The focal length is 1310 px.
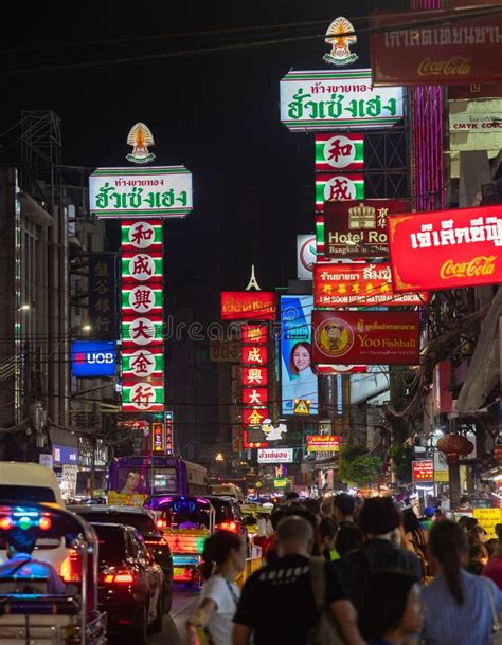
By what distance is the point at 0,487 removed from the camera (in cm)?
1309

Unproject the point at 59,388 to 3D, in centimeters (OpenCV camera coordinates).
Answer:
(-1016, 352, 6981)

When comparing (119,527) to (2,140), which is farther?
(2,140)

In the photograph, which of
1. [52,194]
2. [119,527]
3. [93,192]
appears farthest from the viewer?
[52,194]

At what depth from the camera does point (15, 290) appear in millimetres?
57562

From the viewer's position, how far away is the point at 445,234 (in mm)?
21688

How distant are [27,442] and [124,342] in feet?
22.6

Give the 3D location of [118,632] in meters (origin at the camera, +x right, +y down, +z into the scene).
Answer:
(-1.60, 3.74, 15.80)

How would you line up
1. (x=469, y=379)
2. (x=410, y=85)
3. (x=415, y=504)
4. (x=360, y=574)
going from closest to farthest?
(x=360, y=574) → (x=410, y=85) → (x=469, y=379) → (x=415, y=504)

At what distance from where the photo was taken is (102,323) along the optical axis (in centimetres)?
6362

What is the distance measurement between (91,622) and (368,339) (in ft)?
65.9

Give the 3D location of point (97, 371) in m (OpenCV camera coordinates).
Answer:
(-7.17, 2.31, 61.50)

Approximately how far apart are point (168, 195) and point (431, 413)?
1903 cm

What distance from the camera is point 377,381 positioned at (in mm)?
69938

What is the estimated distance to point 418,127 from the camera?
156 feet

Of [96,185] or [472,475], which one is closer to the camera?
[472,475]

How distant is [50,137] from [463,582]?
2644 inches

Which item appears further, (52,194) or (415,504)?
(52,194)

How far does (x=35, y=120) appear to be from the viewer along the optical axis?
7231cm

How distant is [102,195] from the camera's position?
5522 centimetres

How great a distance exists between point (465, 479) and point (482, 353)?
20.1 m

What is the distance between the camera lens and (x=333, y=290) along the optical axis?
35.2 metres

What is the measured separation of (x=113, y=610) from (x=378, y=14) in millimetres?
8630
